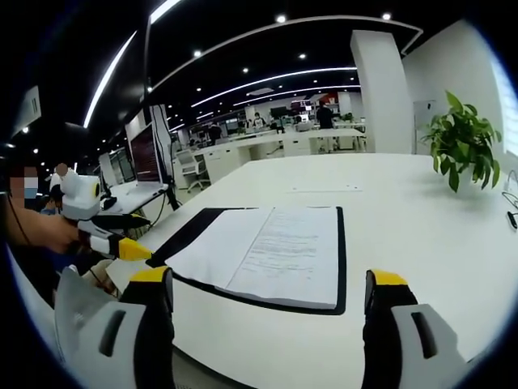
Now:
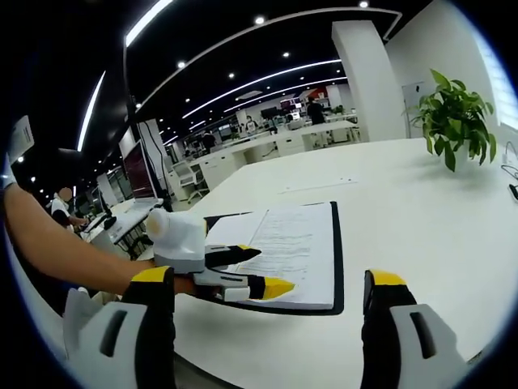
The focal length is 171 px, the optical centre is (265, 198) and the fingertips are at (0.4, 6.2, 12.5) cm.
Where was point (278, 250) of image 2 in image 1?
[284, 248]
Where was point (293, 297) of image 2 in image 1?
[297, 295]
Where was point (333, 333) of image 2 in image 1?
[334, 332]
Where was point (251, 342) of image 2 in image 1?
[252, 337]
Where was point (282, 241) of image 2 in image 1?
[288, 239]
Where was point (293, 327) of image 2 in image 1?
[295, 324]
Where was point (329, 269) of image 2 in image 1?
[333, 271]
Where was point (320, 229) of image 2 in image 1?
[326, 232]
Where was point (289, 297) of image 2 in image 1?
[293, 294]
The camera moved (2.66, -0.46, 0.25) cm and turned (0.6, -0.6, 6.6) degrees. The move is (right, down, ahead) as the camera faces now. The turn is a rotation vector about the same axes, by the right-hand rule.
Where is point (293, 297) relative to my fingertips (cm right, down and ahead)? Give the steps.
Match in image 1: (297, 295)
Lens distortion: too large to triangulate
Estimated depth ≈ 22.3 cm
Right of the camera ≈ 4.1 cm
Down from the camera ≈ 14.8 cm
From the fingertips = (right, down, depth) - fingertips = (4.1, 14.8, 22.3) - (0.4, 6.2, 12.5) = (3.7, 8.6, 9.8) cm
Would closing now pinch that exact spot? no
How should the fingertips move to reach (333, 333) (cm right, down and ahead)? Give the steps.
Match in image 1: (334, 332)
Lens distortion: too large to triangulate
Estimated depth ≈ 15.9 cm
Right of the camera ≈ 8.8 cm
Down from the camera ≈ 17.6 cm
From the fingertips = (right, down, depth) - fingertips = (8.8, 17.6, 15.9) - (0.4, 6.2, 12.5) = (8.4, 11.4, 3.4) cm
Would closing now pinch that exact spot? no
